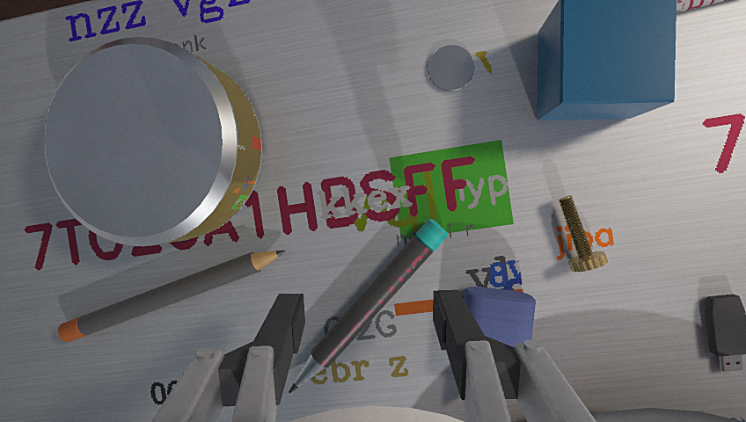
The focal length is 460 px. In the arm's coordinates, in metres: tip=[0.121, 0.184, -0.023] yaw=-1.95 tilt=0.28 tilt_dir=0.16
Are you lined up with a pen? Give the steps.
Pen: at (372, 300)
Spot straight below the gripper: (378, 290)
Error right in the image ≈ -0.003 m
Error up in the image ≈ -0.004 m
Image right, in the arm's axes = (cos(yaw), sin(yaw)) = (cos(-1.95), sin(-1.95)) = (-0.370, -0.929)
Image up, in the arm's axes = (-sin(yaw), cos(yaw)) = (0.929, -0.370)
Move = error right × image right + error up × image up = -0.003 × (-0.370, -0.929) + (-0.004) × (0.929, -0.370) = (-0.003, 0.004) m
New position = tip + move = (0.121, 0.184) + (-0.003, 0.004) = (0.118, 0.188) m
Distance to move = √((-0.003)² + 0.004²) = 0.005 m
Lined up (within 0.02 m)? 0.005 < 0.02, so yes
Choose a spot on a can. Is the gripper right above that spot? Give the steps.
Can: at (150, 143)
Spot straight below the gripper: (378, 290)
Error right in the image ≈ -0.087 m
Error up in the image ≈ 0.063 m
Image right, in the arm's axes = (cos(yaw), sin(yaw)) = (cos(-1.95), sin(-1.95)) = (-0.370, -0.929)
Image up, in the arm's axes = (-sin(yaw), cos(yaw)) = (0.929, -0.370)
Move = error right × image right + error up × image up = -0.087 × (-0.370, -0.929) + 0.063 × (0.929, -0.370) = (0.091, 0.058) m
New position = tip + move = (0.121, 0.184) + (0.091, 0.058) = (0.212, 0.242) m
Distance to move = √(0.091² + 0.058²) = 0.108 m
Lined up (within 0.02 m)? 0.108 ≥ 0.02, so no
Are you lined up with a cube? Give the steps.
Cube: at (606, 59)
Spot straight below the gripper: (378, 290)
Error right in the image ≈ 0.084 m
Error up in the image ≈ 0.085 m
Image right, in the arm's axes = (cos(yaw), sin(yaw)) = (cos(-1.95), sin(-1.95)) = (-0.370, -0.929)
Image up, in the arm's axes = (-sin(yaw), cos(yaw)) = (0.929, -0.370)
Move = error right × image right + error up × image up = 0.084 × (-0.370, -0.929) + 0.085 × (0.929, -0.370) = (0.048, -0.109) m
New position = tip + move = (0.121, 0.184) + (0.048, -0.109) = (0.169, 0.075) m
Distance to move = √(0.048² + (-0.109)²) = 0.119 m
Lined up (within 0.02 m)? 0.119 ≥ 0.02, so no
